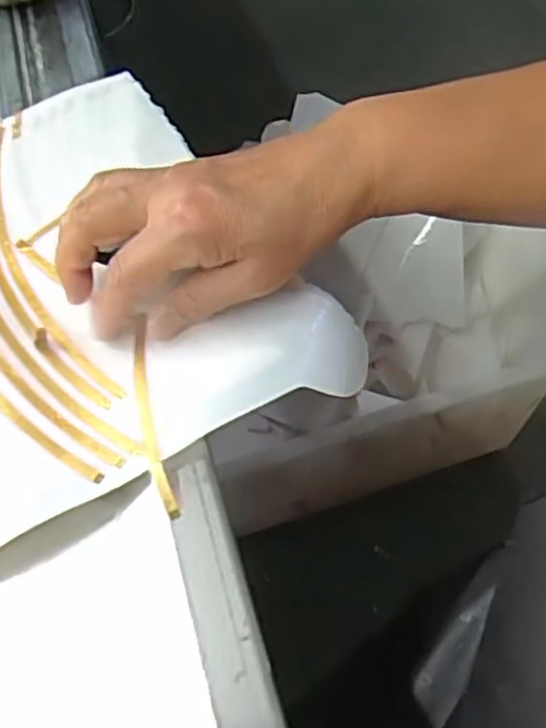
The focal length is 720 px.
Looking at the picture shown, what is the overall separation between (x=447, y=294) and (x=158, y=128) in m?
0.56

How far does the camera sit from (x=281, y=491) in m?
1.02

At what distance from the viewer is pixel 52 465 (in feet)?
1.02

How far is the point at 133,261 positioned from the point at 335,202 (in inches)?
3.52

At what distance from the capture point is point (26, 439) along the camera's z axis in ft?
1.04

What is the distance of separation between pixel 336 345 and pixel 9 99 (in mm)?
315

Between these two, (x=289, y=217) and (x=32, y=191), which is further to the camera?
(x=32, y=191)

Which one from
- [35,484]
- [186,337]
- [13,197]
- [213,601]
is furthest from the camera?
[13,197]

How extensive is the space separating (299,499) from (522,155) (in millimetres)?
776

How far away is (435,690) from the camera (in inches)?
14.09

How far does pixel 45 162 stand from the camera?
16.82 inches

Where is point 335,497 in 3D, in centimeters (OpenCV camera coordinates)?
(8.7, 18.6, 102.8)

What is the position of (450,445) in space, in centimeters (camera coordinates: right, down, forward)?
(23.8, 10.9, 99.8)

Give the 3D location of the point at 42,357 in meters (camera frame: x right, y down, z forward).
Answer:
(-0.111, -0.003, 0.342)

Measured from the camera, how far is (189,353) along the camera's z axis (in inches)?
13.18

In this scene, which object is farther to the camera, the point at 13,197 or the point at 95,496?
the point at 13,197

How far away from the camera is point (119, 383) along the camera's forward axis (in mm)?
332

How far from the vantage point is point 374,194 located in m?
0.31

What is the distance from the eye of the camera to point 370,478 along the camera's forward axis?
1.02m

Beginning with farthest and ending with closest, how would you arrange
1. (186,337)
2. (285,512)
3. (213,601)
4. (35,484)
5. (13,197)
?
(285,512) > (13,197) > (186,337) > (35,484) > (213,601)

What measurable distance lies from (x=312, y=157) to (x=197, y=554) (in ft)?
0.57

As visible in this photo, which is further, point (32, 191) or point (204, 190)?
point (32, 191)

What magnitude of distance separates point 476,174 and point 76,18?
0.39 meters
